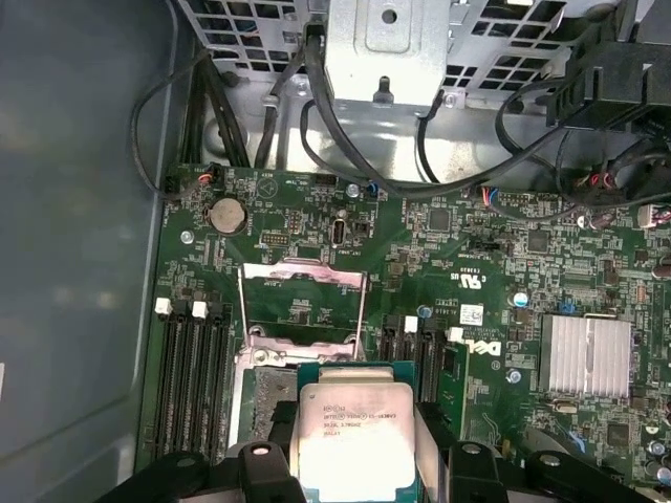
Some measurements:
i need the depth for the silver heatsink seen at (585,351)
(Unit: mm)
226
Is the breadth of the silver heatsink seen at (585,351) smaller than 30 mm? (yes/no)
no
